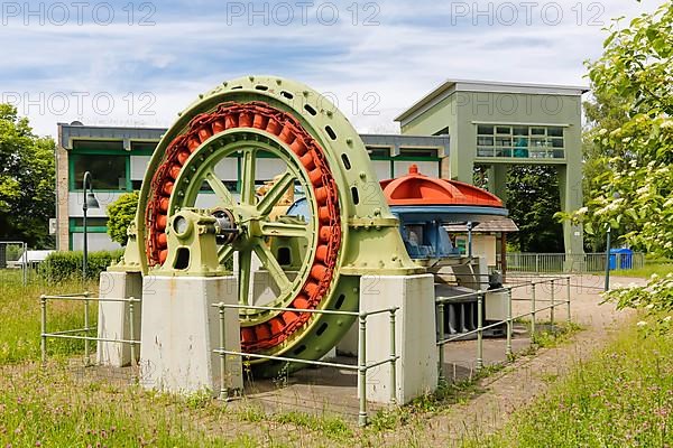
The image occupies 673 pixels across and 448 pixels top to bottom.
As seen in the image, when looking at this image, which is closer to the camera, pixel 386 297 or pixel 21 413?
pixel 21 413

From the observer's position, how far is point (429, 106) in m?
43.8

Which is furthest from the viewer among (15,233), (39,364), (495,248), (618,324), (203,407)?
(15,233)

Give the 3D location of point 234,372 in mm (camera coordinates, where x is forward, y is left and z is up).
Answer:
(8281, 1117, -1636)

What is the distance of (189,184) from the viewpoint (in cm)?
1000

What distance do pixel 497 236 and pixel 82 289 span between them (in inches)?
1008

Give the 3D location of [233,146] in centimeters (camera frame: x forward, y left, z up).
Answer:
(959, 131, 99)

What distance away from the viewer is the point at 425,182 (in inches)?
540

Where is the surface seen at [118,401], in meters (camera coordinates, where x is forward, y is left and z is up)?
(7.68, 2.23, -1.82)

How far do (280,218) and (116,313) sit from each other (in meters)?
2.67

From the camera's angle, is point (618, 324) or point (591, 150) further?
point (591, 150)

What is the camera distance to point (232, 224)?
9281 millimetres

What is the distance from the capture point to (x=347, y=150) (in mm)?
8570

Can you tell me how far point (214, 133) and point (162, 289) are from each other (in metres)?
2.31

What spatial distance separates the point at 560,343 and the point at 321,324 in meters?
5.56

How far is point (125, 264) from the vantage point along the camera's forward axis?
1049cm

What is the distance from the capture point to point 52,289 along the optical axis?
52.2 ft

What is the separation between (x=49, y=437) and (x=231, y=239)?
157 inches

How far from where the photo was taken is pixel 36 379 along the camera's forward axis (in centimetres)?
877

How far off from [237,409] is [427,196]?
22.5ft

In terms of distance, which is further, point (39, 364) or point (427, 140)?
point (427, 140)

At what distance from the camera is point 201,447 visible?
5660mm

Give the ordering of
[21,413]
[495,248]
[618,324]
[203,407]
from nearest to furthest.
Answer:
1. [21,413]
2. [203,407]
3. [618,324]
4. [495,248]
